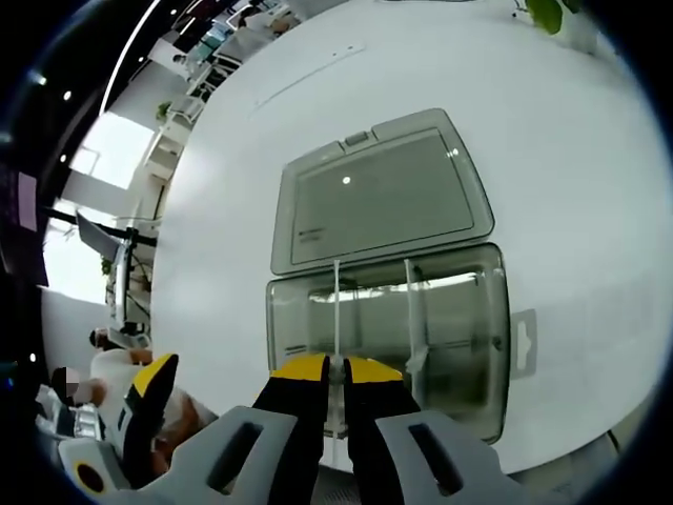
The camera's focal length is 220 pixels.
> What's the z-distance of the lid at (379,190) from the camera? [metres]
0.157 metres from the camera.
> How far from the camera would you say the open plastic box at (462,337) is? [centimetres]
Its depth is about 13.0 centimetres.
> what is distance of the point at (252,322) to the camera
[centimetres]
I'd estimate 23.5 centimetres.
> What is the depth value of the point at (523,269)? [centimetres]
Close to 11.6 centimetres.
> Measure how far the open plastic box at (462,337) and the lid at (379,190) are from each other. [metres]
My estimate is 0.121 metres.
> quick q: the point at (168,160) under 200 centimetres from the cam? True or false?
False
